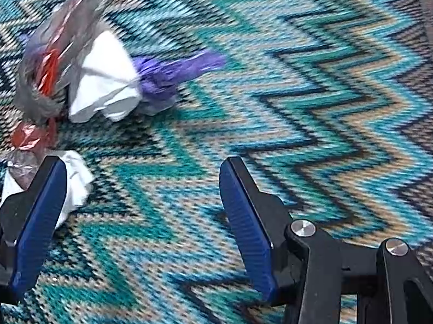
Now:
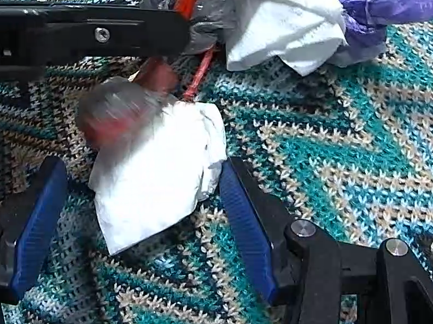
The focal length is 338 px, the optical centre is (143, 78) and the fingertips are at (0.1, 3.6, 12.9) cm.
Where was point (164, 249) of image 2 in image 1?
[52, 243]
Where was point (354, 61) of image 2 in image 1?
[159, 110]
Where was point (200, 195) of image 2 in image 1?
[72, 207]
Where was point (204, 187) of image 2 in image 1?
[75, 202]
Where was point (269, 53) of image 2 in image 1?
[94, 109]
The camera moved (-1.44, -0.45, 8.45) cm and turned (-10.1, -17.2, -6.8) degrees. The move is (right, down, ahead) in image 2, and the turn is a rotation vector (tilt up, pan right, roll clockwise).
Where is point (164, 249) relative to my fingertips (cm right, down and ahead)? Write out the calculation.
Same point in image 1: (52, 243)
Lens distortion: too large to triangulate
Depth by eye: about 11.6 cm
Right of the camera: about 0.8 cm
Down from the camera: about 6.5 cm
From the fingertips = (right, down, depth) - fingertips = (0.8, 6.5, 11.6) - (0.1, 3.6, 12.9) = (0.7, 2.9, -1.3) cm
Would the fingertips close on that exact spot? no
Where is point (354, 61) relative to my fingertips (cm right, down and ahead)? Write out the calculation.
Same point in image 1: (159, 110)
Lens distortion: too large to triangulate
Depth by eye: about 11.9 cm
Right of the camera: about 8.7 cm
Down from the camera: about -0.7 cm
From the fingertips = (right, down, depth) - fingertips = (8.7, -0.7, 11.9) - (0.1, 3.6, 12.9) = (8.6, -4.3, -1.0) cm
Would the fingertips close on that exact spot? no
